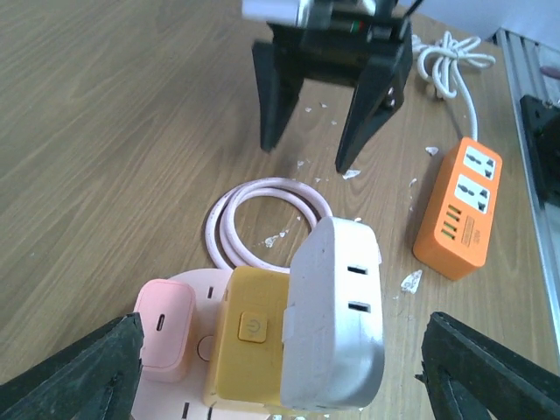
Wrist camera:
- If the orange power strip is struck on the side facing toward the pink charger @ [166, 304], which way does it get knocked from the camera's view, right or left?
- right
- Does the orange power strip come before or after the image centre in a left-to-right scan?
- after
- To touch the white adapter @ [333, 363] and then the pink charger, should the gripper travel to the left or right?
- left
- Does the white adapter miss out on being the more distant of it and the pink charger from the lens?
- yes
- Rebuilding this photo as paper cutout layers, should the pink charger be placed behind the white adapter?
- yes
